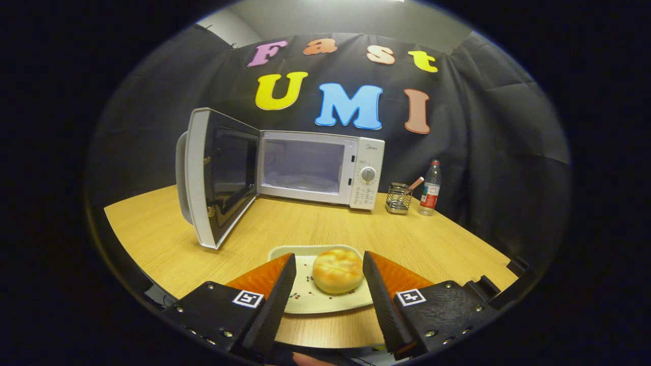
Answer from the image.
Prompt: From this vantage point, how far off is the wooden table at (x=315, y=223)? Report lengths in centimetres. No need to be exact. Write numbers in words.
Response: Forty centimetres.

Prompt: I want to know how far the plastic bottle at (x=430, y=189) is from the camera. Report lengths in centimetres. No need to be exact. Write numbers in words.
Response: Fifty-two centimetres.

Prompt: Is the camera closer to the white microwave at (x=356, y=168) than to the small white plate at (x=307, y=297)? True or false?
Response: False.

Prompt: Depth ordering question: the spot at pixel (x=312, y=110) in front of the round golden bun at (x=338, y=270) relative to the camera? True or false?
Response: False.

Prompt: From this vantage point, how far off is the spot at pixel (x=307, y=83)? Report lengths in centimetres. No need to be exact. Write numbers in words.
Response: Seventy-four centimetres.

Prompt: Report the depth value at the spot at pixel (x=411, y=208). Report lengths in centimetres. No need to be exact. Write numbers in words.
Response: Sixty centimetres.

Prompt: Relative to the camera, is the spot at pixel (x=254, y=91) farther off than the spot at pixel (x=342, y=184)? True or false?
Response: True.

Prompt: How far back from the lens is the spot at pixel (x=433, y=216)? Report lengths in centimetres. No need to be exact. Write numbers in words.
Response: Fifty-three centimetres.

